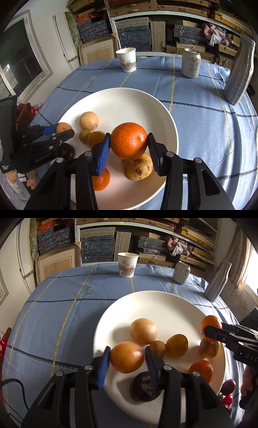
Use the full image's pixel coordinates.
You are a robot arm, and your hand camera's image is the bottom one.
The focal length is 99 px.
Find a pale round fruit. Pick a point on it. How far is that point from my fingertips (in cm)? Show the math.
Where the fingertips would meet: at (127, 350), depth ~ 13.1 cm
Pale round fruit: at (143, 331), depth ~ 14.3 cm
Ahead = object depth - fingertip depth = 14.3 - 13.1 = 1.2 cm
Right of the fingertips ~ 2.4 cm
Down from the fingertips ~ -2.5 cm
Total distance = sqrt(ahead**2 + right**2 + down**2) = sqrt(1.2**2 + 2.4**2 + (-2.5)**2) = 3.7 cm
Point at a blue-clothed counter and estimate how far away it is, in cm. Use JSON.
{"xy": [64, 308], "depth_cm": 20.5}
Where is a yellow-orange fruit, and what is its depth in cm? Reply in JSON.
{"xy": [127, 359], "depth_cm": 9.6}
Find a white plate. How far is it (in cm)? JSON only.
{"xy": [161, 303], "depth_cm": 21.8}
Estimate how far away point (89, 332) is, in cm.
17.3
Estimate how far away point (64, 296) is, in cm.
23.5
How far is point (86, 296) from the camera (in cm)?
23.8
